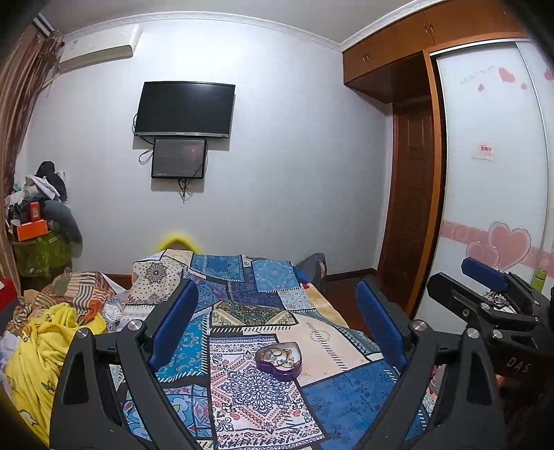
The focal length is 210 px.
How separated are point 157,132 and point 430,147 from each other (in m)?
2.316

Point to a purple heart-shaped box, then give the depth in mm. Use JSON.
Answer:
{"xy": [279, 360], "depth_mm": 381}

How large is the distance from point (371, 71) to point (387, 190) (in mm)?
1292

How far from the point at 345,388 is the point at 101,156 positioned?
74.25 inches

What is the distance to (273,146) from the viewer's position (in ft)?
5.362

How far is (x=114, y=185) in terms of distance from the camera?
48.82 inches

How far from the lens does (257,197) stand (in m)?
1.671

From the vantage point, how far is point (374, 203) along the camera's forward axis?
2147 millimetres

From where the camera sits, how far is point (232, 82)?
1.403 meters

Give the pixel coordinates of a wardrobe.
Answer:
[492, 180]

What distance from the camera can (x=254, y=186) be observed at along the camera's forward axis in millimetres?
1647

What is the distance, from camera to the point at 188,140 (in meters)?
1.328

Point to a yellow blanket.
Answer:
[44,350]

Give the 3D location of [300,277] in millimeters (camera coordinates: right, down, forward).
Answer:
(108, 255, 988)

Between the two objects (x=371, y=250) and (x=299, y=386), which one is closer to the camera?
(x=299, y=386)

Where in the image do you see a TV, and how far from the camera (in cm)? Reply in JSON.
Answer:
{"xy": [185, 109], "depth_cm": 127.0}

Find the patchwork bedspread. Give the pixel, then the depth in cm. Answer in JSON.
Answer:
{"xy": [249, 391], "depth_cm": 30.4}

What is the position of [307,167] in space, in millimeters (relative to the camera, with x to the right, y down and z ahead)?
(254, -476, 1774)

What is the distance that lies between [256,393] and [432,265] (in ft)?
4.122

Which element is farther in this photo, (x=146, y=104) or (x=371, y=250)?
(x=371, y=250)

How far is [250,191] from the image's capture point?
1.644 metres

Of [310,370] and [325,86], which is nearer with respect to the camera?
[310,370]
